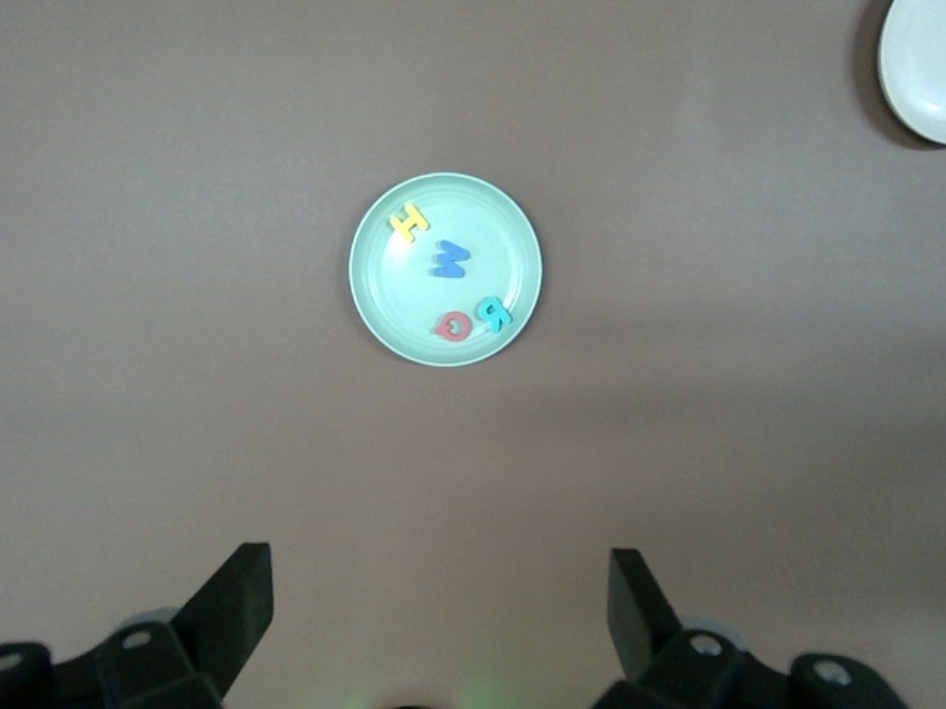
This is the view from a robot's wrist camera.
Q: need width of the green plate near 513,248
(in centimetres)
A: 20.0 cm
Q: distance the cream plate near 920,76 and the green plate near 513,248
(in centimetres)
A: 47.0 cm
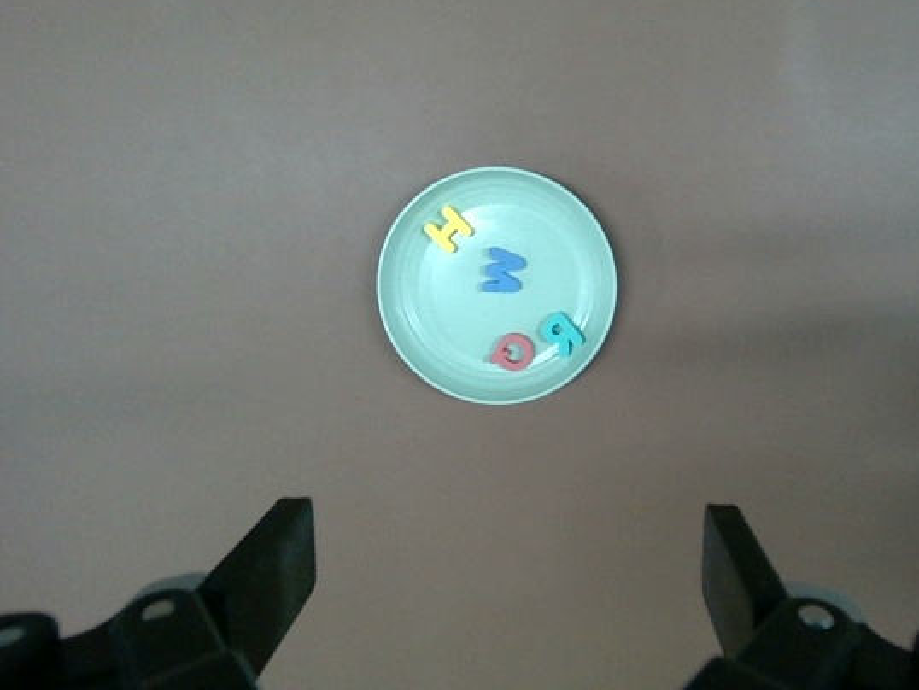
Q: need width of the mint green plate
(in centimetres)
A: 19.9 cm
